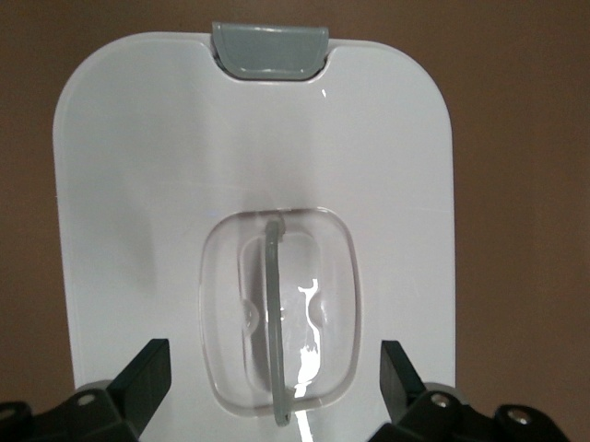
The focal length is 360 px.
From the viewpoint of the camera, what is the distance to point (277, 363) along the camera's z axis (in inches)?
8.23

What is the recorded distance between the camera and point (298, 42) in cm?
19.8

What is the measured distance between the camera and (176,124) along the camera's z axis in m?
0.193

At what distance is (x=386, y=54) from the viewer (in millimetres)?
212

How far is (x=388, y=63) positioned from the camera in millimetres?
213

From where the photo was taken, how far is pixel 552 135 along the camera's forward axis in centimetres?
42.4

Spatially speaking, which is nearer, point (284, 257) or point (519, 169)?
point (284, 257)

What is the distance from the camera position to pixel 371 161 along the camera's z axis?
8.55 inches

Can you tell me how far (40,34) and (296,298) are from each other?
32.2 centimetres

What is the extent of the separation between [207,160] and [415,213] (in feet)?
0.427

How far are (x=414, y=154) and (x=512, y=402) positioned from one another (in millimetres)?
389

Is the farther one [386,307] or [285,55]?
[386,307]

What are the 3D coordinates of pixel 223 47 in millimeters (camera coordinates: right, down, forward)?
(-40, -95, 190)

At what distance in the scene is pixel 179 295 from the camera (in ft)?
0.664

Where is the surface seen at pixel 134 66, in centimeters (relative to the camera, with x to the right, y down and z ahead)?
(-8.6, -8.3, 18.7)

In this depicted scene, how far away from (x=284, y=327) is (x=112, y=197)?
0.400ft

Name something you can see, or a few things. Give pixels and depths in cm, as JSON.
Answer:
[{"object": "handle", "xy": [277, 322], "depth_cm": 20.7}]
